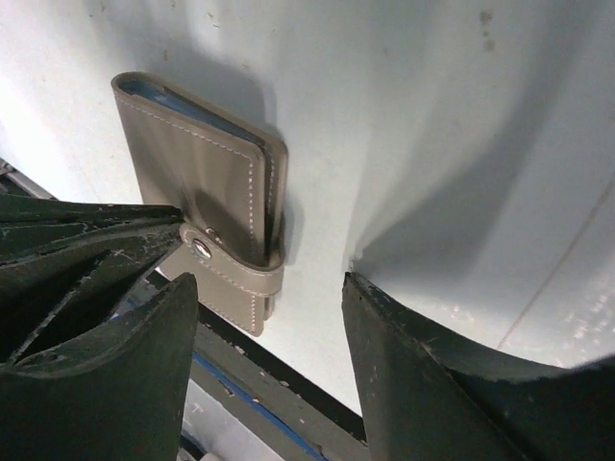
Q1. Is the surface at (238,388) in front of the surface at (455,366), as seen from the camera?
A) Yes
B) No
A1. B

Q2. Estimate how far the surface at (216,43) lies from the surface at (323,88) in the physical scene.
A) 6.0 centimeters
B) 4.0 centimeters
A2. B

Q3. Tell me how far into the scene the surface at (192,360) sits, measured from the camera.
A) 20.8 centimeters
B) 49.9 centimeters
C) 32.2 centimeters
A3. C

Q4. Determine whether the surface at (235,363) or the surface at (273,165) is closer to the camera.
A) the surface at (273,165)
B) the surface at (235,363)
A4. A

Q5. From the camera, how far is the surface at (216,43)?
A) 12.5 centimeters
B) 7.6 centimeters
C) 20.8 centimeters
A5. A

